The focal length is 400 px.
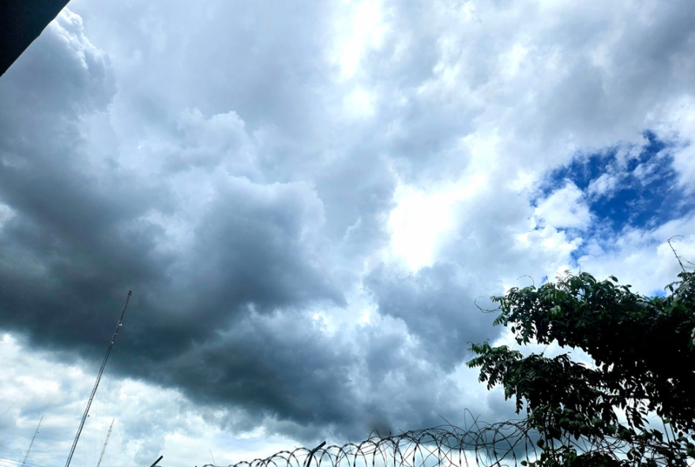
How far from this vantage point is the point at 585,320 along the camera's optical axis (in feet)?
27.0

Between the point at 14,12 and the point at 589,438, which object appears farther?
the point at 589,438

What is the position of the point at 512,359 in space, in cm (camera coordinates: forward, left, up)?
(952, -399, -304)

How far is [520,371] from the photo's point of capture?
29.7 ft

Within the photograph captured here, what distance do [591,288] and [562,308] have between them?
2.41ft

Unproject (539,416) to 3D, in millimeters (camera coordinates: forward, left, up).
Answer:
(6762, -3277, -3141)

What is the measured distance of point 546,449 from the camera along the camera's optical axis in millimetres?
6430

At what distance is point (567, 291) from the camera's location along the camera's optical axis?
351 inches

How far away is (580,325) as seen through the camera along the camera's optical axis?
26.4 feet

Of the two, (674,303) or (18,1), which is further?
(674,303)

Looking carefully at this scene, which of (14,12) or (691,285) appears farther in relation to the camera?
(691,285)

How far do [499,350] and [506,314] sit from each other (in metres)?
0.96

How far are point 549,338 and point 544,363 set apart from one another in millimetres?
572

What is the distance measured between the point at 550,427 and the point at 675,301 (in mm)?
3535

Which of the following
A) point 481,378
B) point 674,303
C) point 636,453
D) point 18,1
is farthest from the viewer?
point 481,378

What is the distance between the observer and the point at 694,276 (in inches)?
305

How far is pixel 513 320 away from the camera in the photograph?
956 cm

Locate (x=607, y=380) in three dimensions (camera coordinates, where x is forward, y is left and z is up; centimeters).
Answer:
(881, -580, -328)

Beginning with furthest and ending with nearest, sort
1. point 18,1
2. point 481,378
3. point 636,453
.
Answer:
1. point 481,378
2. point 636,453
3. point 18,1

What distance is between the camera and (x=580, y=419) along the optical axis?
6.75 metres

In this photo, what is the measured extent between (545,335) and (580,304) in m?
1.25

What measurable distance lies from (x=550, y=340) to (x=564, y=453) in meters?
3.52

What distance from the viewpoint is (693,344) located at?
6730 mm
